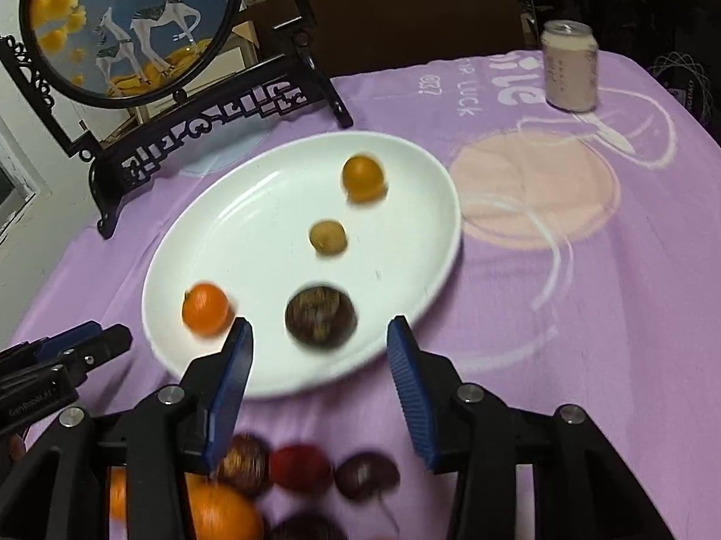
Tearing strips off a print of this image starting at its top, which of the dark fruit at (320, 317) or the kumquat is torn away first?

The kumquat

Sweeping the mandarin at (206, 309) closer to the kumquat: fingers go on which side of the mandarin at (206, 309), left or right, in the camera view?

Left

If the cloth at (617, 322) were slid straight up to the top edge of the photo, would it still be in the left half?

No

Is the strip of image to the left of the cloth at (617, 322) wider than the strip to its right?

Yes

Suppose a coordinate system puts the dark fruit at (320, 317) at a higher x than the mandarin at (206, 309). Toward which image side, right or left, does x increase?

Right

